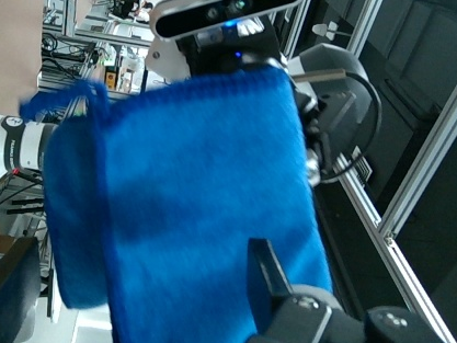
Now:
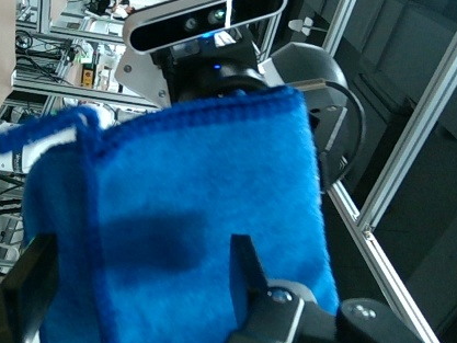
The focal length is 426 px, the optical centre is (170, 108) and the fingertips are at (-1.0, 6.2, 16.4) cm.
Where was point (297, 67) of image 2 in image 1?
[320, 62]
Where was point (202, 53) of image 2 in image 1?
[225, 41]
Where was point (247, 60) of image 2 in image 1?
[268, 50]
